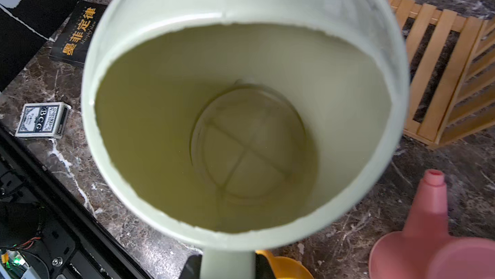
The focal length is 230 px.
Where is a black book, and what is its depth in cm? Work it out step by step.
Pixel: (73, 42)
Opposite edges: (65, 62), (88, 2)
Apparent span = sqrt((88 - 65)**2 + (62 - 2)**2) = 64 px
Actual span ~ 14.6 cm
Distance from the camera = focal length * actual span / apparent span = 230 * 14.6 / 64 = 52.5 cm
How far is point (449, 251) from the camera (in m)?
0.20
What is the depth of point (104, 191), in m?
0.40
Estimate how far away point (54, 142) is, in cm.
45.0
